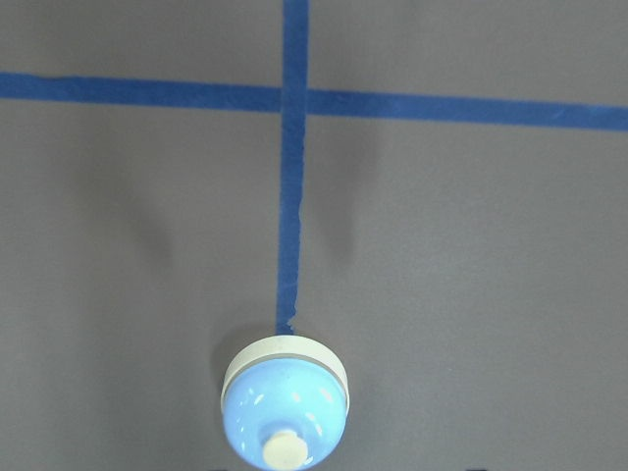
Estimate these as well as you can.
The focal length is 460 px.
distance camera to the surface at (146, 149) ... 177 millimeters
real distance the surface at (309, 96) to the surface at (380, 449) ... 181 millimeters
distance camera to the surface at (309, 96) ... 171 millimeters
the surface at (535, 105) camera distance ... 174 millimeters
